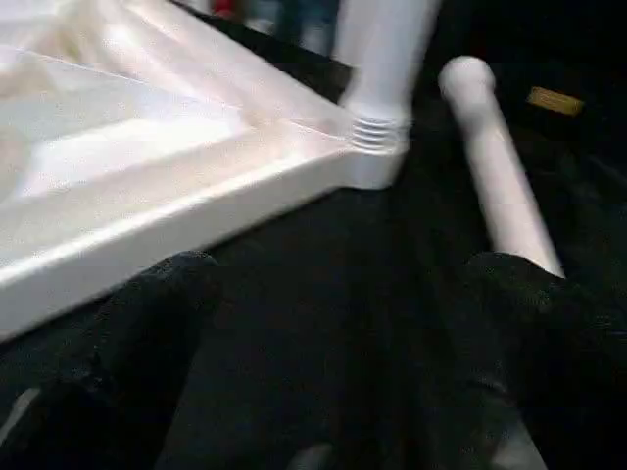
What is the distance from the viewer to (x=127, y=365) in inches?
2.55

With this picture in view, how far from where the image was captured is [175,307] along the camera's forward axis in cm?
7.8

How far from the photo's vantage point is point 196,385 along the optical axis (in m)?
0.186

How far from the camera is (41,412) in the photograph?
0.173 ft

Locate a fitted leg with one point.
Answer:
[387, 58]

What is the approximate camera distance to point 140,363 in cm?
6.8

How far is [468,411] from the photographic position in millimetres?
190

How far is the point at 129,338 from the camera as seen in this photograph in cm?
6.6

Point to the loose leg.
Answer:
(495, 167)

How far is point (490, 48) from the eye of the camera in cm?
44.2

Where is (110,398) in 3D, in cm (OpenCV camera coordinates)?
(-3.2, 2.6, 6.1)

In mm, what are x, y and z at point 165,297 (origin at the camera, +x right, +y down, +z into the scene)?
(-29, 12, 75)
